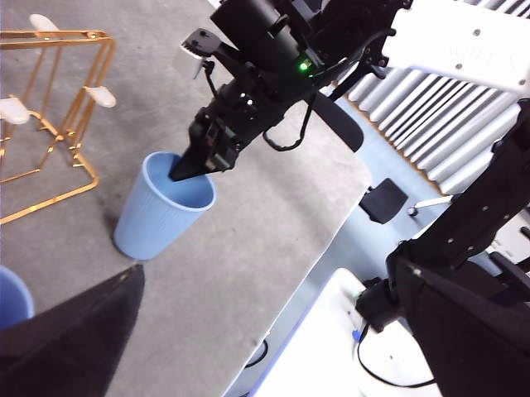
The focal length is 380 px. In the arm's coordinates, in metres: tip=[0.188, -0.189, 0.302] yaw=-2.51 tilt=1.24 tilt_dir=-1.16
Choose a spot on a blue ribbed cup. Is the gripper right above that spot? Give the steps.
Blue ribbed cup: pixel (162, 207)
Going straight down, the gripper lands: below the image
Gap right in the image ≈ -0.013 m
Gap up in the image ≈ 0.177 m
Image right, in the arm's axes = (cos(yaw), sin(yaw)) = (cos(-2.51), sin(-2.51)) = (-0.807, -0.590)
Image up, in the arm's axes = (-sin(yaw), cos(yaw)) = (0.590, -0.807)
Move = gap right * image right + gap up * image up = -0.013 * (-0.807, -0.590) + 0.177 * (0.590, -0.807) = (0.115, -0.135) m
Target = tip + move = (0.188, -0.189) + (0.115, -0.135) = (0.303, -0.324) m
Distance to move = sqrt(0.115^2 + (-0.135)^2) = 0.177 m
Lined up (within 0.02 m)? 0.177 >= 0.02, so no
